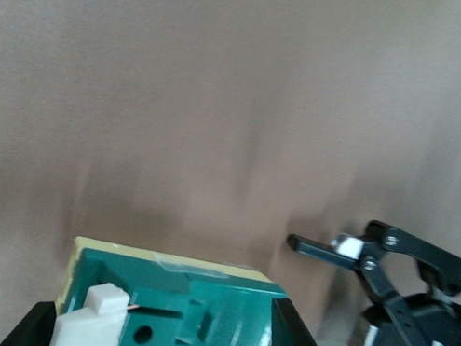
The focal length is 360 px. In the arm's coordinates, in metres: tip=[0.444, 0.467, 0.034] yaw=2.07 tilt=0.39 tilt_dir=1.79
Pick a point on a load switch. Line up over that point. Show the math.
Load switch: pixel (196, 318)
Where the gripper would land: (165, 305)
Offset right in the image ≈ 0.019 m
Offset up in the image ≈ -0.016 m
Image right, in the arm's axes = (cos(yaw), sin(yaw)) = (cos(2.07), sin(2.07)) = (-0.479, 0.878)
Image up, in the arm's axes = (-sin(yaw), cos(yaw)) = (-0.878, -0.479)
Move = offset right × image right + offset up × image up = 0.019 × (-0.479, 0.878) + (-0.016) × (-0.878, -0.479) = (0.005, 0.024) m
New position = tip + move = (0.444, 0.467) + (0.005, 0.024) = (0.449, 0.491) m
Length of the move = √(0.005² + 0.024²) = 0.025 m
Lined up to begin with (within 0.02 m)? 0.025 ≥ 0.02, so no
